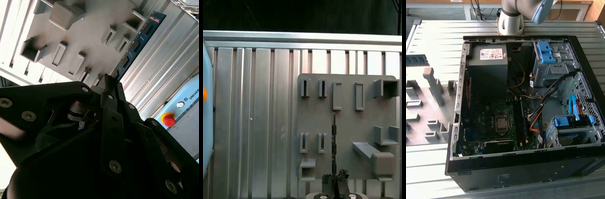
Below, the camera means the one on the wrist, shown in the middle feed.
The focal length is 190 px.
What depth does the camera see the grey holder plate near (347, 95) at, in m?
Approximately 0.395 m.

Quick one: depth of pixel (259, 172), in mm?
Approximately 404 mm.

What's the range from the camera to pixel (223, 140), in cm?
Approximately 41.2 cm.

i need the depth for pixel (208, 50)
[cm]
Approximately 42.3 cm.

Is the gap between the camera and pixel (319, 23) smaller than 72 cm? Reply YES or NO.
NO.

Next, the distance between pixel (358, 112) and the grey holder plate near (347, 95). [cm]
Approximately 4.2 cm.

